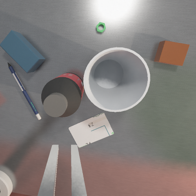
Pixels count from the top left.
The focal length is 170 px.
(1) Is the cup at (116, 79) nearer the camera than the bottle at (62, 95), or is it the reverse?
Solution: Going with the bottle.
(2) Is the block at (22, 51) nearer the camera than the card at (91, 130), or is it the reverse?
Solution: Going with the block.
(3) Is the pen at (24, 91) nearer the camera than point (90, 81), or is it the reverse?
Solution: Going with point (90, 81).
(4) Is point (44, 137) nearer the camera than the nut at (103, 24), or is it the reverse?
Solution: Going with the nut at (103, 24).
(5) At what distance from the camera does point (195, 91) appear?
Solution: 0.362 meters from the camera.
(6) Tell me the distance from the viewpoint to point (72, 38).
Solution: 0.328 meters, roughly.
(7) Between the bottle at (62, 95) and the pen at (24, 91), how far is it?
Solution: Roughly 0.168 meters.
(8) I'd like the distance from the camera to point (56, 124).
Solution: The camera is 0.368 meters from point (56, 124).
